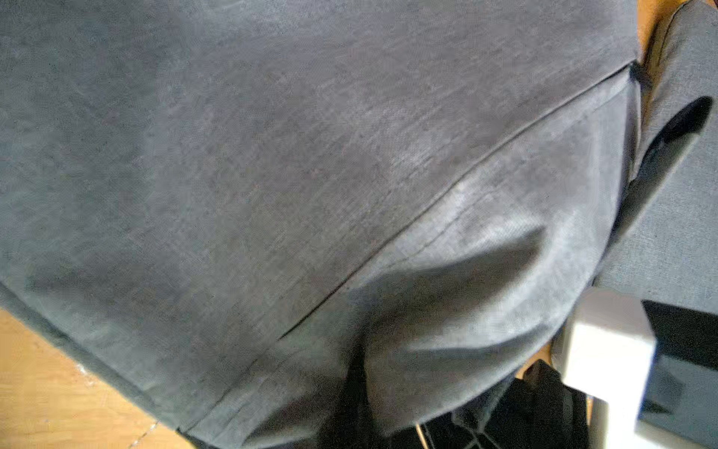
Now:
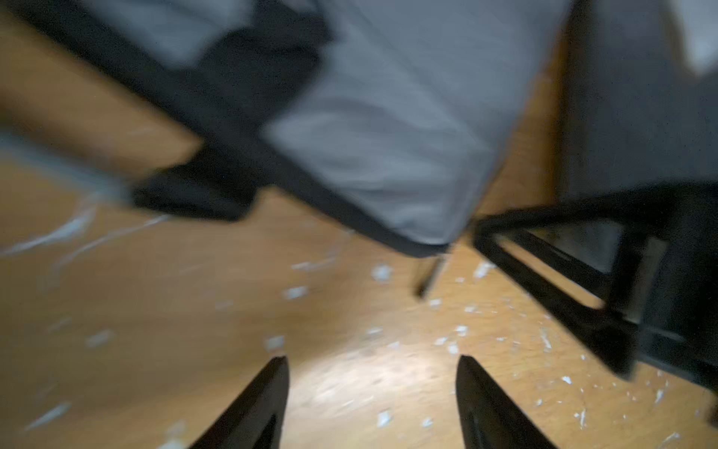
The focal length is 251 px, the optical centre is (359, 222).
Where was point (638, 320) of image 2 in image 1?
moved
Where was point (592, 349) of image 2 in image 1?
moved
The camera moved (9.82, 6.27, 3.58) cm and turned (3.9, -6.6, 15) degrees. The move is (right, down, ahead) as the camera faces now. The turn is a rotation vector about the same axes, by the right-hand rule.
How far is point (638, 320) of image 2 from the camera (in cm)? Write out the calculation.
In image 1: it moved, so can't triangulate
Depth by eye ~ 7.2 cm
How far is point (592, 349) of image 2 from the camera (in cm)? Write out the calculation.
In image 1: it moved, so can't triangulate
Depth by eye ~ 8.5 cm
